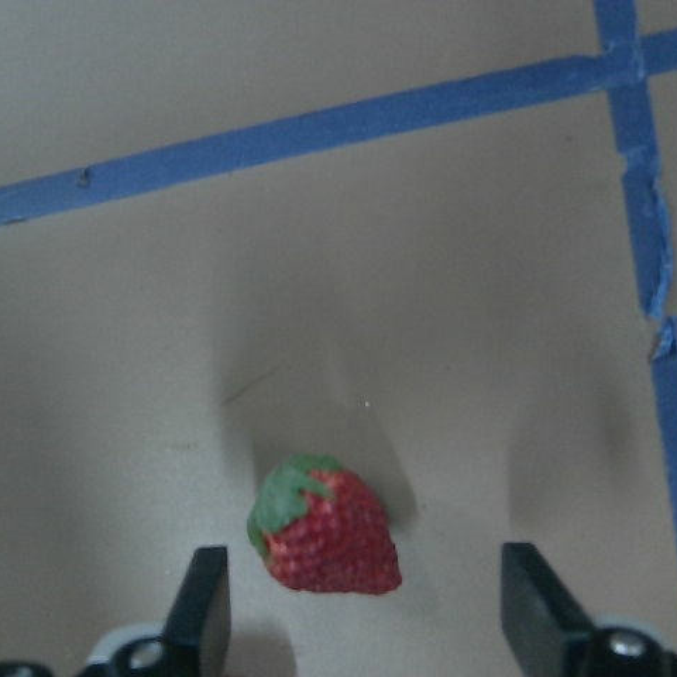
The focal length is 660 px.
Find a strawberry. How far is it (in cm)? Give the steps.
Pixel: (319, 535)
Endpoints: (249, 521), (387, 525)
Apparent span = √((387 - 249)² + (525 - 521)²) = 138 px
Real span ≈ 3.3 cm
Depth = focal length × real span / apparent span = 660 × 3.3 / 138 = 15.8 cm
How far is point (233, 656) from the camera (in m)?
0.181
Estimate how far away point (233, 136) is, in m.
0.167
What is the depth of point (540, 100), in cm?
16.2
